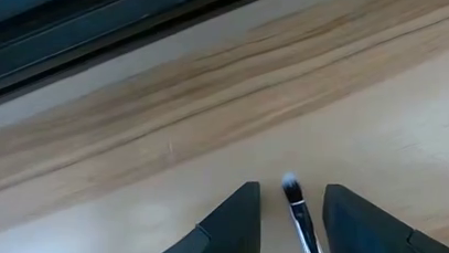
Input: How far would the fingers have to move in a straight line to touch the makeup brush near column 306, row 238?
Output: 11 millimeters
